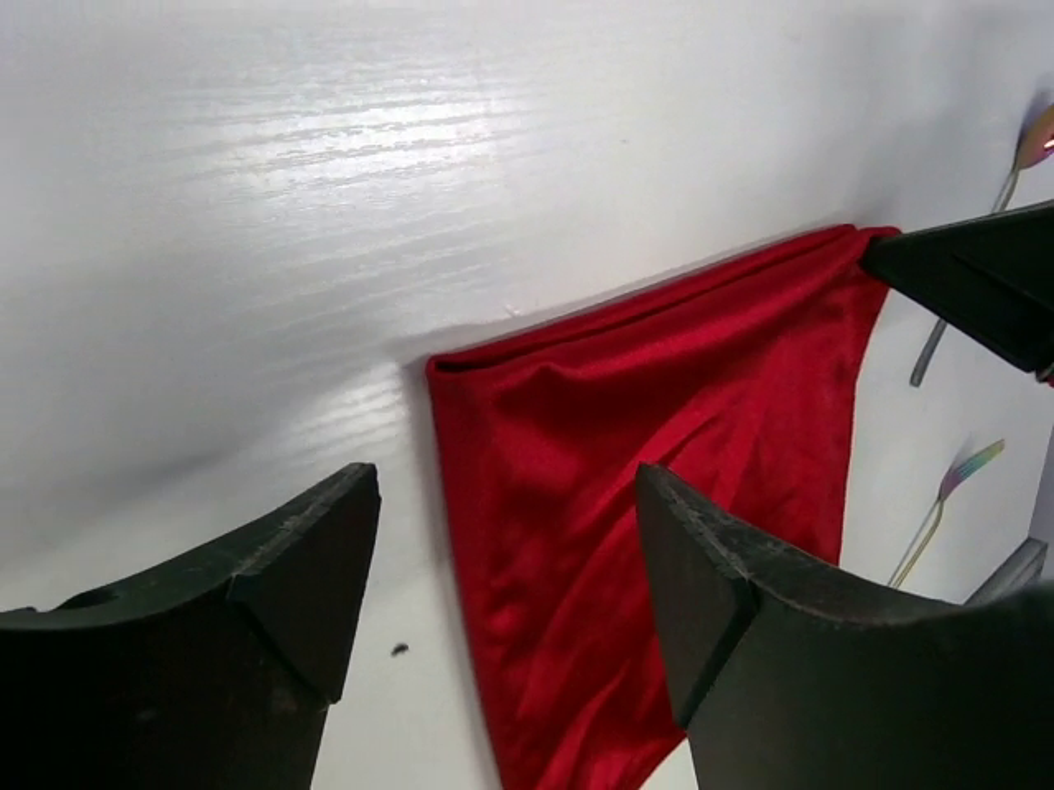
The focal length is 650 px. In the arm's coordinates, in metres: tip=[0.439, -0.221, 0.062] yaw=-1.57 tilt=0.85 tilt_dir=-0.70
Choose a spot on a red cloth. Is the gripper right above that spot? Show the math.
Red cloth: at (715, 377)
Where the gripper would land: (412, 424)
Gap right in the image ≈ 0.132 m
Gap up in the image ≈ -0.004 m
Image right, in the arm's axes = (cos(yaw), sin(yaw)) = (cos(-1.57), sin(-1.57)) = (0.001, -1.000)
Image up, in the arm's axes = (-sin(yaw), cos(yaw)) = (1.000, 0.001)
Move = gap right × image right + gap up × image up = 0.132 × (0.001, -1.000) + (-0.004) × (1.000, 0.001) = (-0.004, -0.132) m
Goal = tip + move = (0.439, -0.221) + (-0.004, -0.132) = (0.435, -0.353) m
Length of the move = √((-0.004)² + (-0.132)²) = 0.132 m
Lined up (within 0.02 m)? 0.132 ≥ 0.02, so no
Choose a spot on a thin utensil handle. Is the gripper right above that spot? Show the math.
Thin utensil handle: at (1012, 180)
Where the gripper would land: (412, 424)
Gap right in the image ≈ 0.415 m
Gap up in the image ≈ 0.081 m
Image right, in the arm's axes = (cos(yaw), sin(yaw)) = (cos(-1.57), sin(-1.57)) = (0.001, -1.000)
Image up, in the arm's axes = (-sin(yaw), cos(yaw)) = (1.000, 0.001)
Move = gap right × image right + gap up × image up = 0.415 × (0.001, -1.000) + 0.081 × (1.000, 0.001) = (0.081, -0.415) m
Goal = tip + move = (0.439, -0.221) + (0.081, -0.415) = (0.520, -0.636) m
Length of the move = √(0.081² + (-0.415)²) = 0.423 m
Lined up (within 0.02 m)? 0.423 ≥ 0.02, so no
